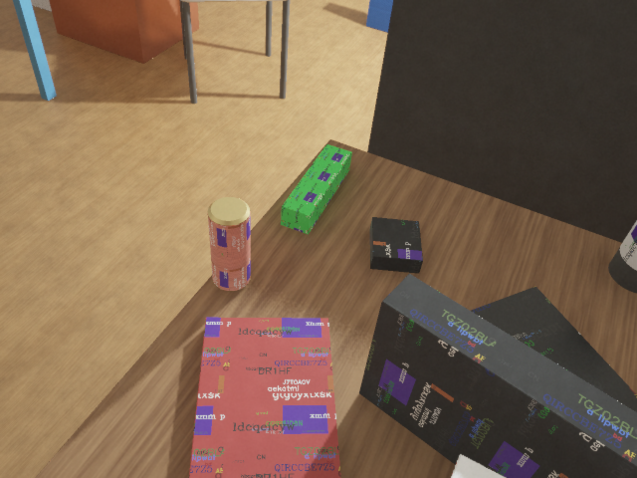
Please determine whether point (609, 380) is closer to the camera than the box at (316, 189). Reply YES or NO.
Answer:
YES
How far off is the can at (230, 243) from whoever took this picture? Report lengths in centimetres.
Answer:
Approx. 73.3 cm
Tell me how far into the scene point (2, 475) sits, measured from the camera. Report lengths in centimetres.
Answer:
Approx. 130.7 cm
